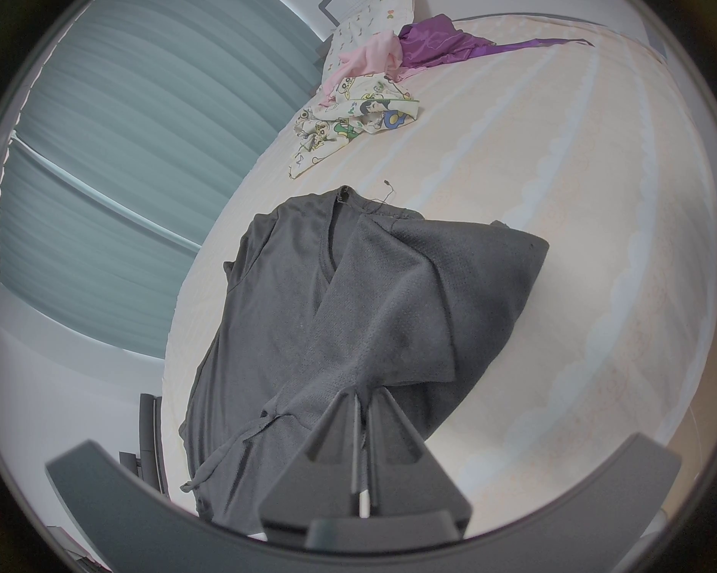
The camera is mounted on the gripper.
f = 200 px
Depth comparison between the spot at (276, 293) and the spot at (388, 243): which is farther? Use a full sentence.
Comparing the spot at (388, 243) and the spot at (276, 293), the more distant object is the spot at (276, 293).
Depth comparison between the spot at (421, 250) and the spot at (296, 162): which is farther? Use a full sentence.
Comparing the spot at (296, 162) and the spot at (421, 250), the more distant object is the spot at (296, 162).
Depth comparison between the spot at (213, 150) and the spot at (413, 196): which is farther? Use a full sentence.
Comparing the spot at (413, 196) and the spot at (213, 150), the more distant object is the spot at (213, 150).
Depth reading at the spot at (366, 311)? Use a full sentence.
The camera depth at the spot at (366, 311) is 0.122 meters.
